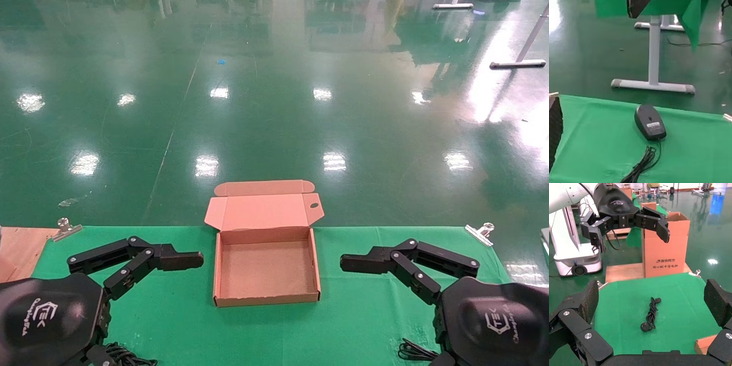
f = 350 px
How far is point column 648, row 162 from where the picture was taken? 2.6 ft
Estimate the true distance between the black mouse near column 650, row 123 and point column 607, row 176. 0.6 ft
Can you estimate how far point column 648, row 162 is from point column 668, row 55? 7.3 ft
